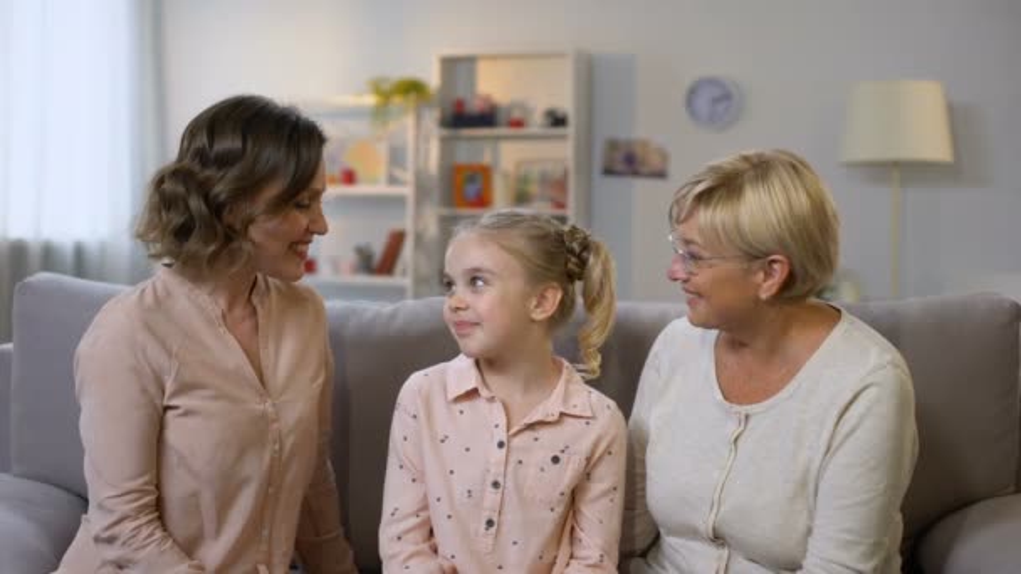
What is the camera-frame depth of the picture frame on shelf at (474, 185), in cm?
536.3
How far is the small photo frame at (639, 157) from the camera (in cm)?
534.8
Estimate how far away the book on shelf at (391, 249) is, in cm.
546.5
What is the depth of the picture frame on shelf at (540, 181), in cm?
531.2
